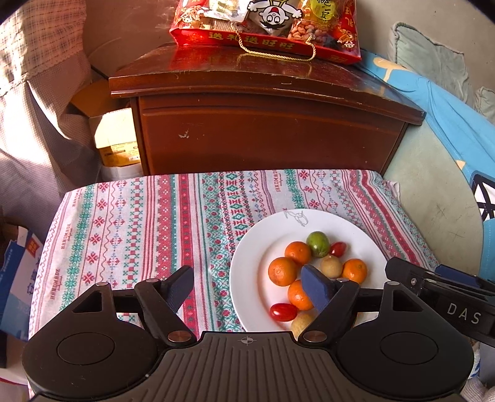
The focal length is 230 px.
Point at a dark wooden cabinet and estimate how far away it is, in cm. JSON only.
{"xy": [266, 129], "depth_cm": 31.3}
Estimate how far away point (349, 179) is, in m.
0.375
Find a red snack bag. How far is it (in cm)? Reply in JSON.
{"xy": [272, 27], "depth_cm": 34.2}
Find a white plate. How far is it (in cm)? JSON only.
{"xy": [260, 247], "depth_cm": 26.6}
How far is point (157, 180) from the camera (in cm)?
30.8
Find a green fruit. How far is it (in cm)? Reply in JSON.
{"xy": [317, 244], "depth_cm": 25.4}
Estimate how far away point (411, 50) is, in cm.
37.0
